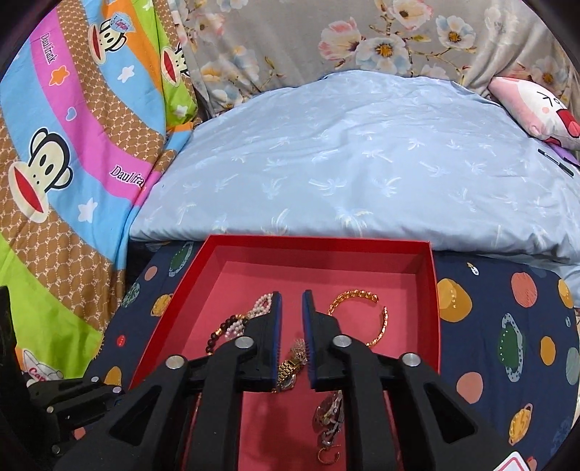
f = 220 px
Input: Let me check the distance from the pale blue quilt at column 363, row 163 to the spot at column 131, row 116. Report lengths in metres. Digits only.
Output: 0.642
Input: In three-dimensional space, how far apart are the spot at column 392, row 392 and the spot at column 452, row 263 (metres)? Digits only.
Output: 0.199
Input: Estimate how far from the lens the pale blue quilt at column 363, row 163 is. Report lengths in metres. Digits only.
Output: 0.308
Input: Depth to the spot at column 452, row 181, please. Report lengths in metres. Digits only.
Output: 0.243
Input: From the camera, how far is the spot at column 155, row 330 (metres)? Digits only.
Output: 0.177
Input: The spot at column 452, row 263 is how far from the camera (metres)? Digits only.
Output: 0.201
